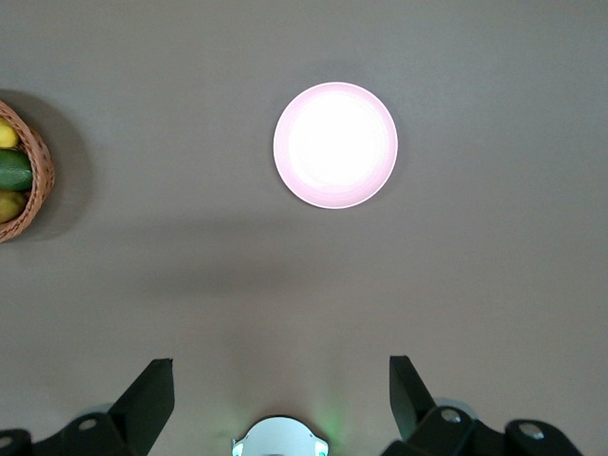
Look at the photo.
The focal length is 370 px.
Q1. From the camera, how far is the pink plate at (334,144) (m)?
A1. 0.597 m.

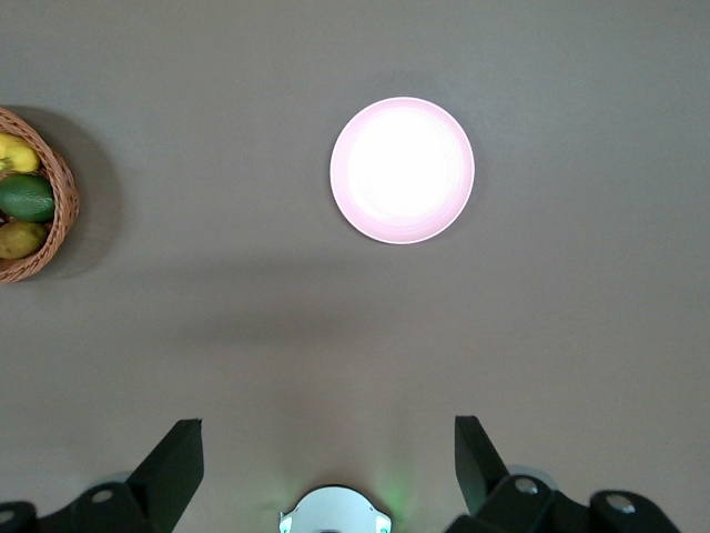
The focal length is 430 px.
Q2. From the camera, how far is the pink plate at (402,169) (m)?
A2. 0.602 m.

